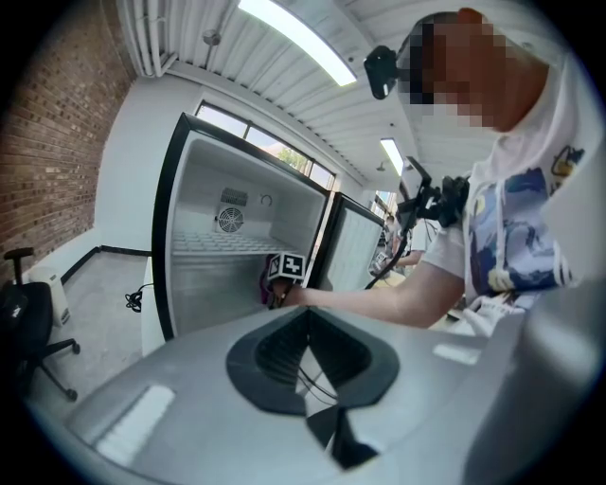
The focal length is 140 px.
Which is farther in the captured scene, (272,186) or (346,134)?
(346,134)

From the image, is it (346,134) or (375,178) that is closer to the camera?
(346,134)

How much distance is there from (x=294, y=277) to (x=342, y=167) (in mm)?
3695

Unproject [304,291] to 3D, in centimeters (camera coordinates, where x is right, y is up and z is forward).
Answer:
(-0.2, -11.7, 30.7)

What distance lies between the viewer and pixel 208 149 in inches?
6.95

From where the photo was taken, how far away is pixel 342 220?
1.311ft

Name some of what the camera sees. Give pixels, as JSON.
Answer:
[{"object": "fridge", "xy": [233, 255]}]

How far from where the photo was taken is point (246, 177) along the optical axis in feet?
1.166

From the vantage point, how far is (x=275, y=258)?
0.362 m

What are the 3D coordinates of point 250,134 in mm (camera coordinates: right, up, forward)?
(-978, 1868, 2115)

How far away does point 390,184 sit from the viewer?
11.275 ft

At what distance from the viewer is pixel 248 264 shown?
1.683ft

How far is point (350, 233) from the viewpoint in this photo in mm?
470

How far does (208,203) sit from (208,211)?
2.4 centimetres

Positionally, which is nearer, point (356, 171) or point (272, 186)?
point (272, 186)

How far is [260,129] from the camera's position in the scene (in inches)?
85.62

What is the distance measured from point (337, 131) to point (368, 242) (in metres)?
2.553

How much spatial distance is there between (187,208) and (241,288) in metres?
0.336
